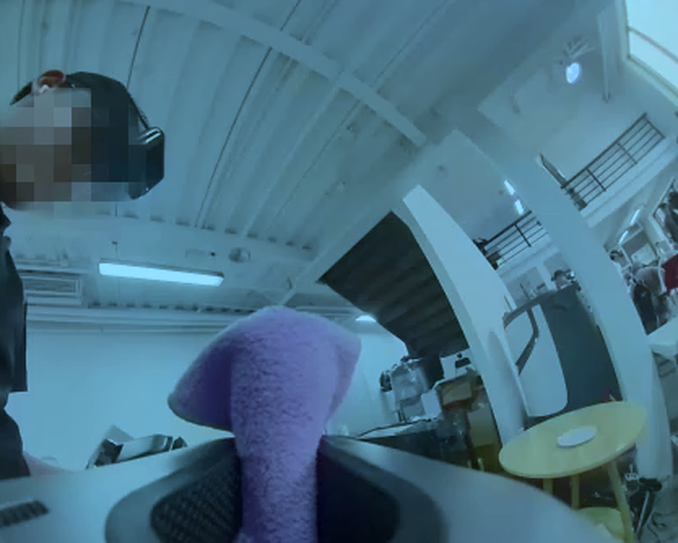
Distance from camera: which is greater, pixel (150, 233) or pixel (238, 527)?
Pixel (150, 233), I'd say.
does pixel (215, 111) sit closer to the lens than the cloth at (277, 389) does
No
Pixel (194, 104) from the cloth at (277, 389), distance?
1859mm or so.
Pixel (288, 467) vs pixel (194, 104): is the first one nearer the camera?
Yes
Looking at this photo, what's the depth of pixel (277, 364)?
81mm, roughly.
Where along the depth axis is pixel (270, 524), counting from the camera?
The depth is 60mm.
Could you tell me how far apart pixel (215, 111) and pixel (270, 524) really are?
The distance is about 1912mm.
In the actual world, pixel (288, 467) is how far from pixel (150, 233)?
Roughly 2281mm.
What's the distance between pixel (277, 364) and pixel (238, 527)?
Estimated: 77mm.
